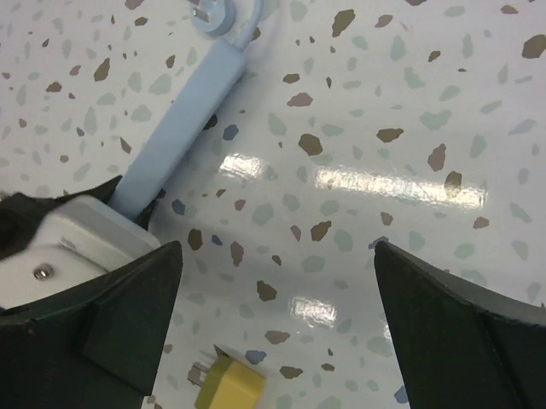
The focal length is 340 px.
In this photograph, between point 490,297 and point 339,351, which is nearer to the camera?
point 490,297

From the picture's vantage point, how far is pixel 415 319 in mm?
104

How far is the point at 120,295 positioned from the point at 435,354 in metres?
0.089

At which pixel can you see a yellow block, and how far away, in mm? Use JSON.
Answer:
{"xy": [231, 388], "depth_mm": 260}

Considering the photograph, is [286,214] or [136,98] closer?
[286,214]

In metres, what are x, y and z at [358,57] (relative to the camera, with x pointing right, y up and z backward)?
(0.063, 0.122, -0.266)

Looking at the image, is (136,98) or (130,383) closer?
(130,383)

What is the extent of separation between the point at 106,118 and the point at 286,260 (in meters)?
0.219

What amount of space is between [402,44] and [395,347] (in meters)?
0.231

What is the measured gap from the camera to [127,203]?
25.9 centimetres

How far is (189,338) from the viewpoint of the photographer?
29.8cm

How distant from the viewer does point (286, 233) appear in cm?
27.9

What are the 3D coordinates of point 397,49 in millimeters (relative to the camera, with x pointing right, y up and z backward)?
(92, 125, -259)

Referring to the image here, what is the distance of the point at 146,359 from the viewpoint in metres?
0.112

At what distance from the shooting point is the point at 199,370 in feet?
0.968

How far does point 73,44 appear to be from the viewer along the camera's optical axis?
330mm

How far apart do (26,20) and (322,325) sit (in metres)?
0.421

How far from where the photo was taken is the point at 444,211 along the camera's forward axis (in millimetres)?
251
